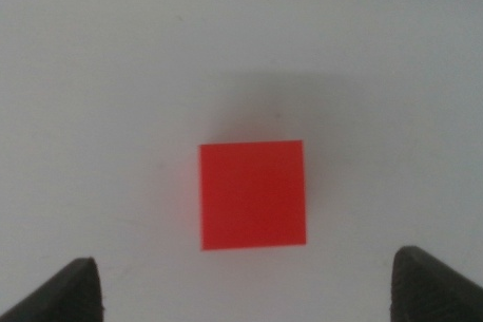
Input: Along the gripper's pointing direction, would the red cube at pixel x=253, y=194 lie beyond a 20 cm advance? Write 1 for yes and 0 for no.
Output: 0
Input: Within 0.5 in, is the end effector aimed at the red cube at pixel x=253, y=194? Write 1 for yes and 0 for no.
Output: 0
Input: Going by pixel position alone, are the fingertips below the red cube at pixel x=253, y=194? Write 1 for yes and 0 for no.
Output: 1
